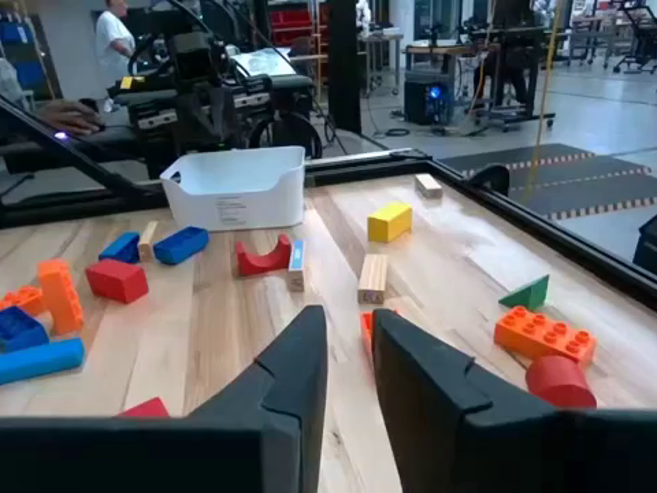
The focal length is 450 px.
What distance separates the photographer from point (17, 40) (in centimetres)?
393.9

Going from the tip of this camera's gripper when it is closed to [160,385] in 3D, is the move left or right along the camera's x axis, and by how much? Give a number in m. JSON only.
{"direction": "left", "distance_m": 0.137}

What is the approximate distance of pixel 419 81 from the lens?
15.660 ft

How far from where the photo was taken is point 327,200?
69.9 centimetres

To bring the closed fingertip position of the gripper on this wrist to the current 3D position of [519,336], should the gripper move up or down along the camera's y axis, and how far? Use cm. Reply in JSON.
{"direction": "down", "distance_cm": 5.0}

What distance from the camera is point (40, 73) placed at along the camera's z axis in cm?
409.1

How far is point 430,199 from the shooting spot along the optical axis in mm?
678

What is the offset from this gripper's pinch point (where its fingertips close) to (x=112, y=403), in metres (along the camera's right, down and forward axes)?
(-0.168, 0.098, 0.214)

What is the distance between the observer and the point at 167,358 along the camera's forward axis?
0.37 metres

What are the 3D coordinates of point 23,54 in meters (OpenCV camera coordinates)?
(-2.849, -1.799, 3.993)

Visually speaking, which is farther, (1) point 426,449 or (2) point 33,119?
(2) point 33,119

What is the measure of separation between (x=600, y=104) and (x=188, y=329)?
624.9 centimetres

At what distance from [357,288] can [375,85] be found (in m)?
5.48

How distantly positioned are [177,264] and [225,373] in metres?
0.22

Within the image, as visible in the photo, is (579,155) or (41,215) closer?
(41,215)

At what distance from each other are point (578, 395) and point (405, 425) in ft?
0.88

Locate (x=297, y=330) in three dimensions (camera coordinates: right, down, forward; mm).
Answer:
(-6, 17, 89)

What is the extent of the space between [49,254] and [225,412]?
633 millimetres

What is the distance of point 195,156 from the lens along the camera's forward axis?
2.219ft

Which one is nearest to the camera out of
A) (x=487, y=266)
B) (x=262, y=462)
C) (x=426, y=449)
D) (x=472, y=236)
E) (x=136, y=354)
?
(x=262, y=462)

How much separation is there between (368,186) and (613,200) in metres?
2.76

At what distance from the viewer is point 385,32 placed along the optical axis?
495.7 centimetres

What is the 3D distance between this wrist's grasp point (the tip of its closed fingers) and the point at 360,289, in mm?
319

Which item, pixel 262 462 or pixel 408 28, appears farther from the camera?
pixel 408 28

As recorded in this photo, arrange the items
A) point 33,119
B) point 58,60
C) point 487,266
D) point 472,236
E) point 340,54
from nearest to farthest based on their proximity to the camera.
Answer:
point 487,266 < point 472,236 < point 33,119 < point 340,54 < point 58,60

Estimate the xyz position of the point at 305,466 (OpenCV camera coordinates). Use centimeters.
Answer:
(-0.3, 3.3, 6.6)

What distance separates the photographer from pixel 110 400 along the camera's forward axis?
0.33 metres
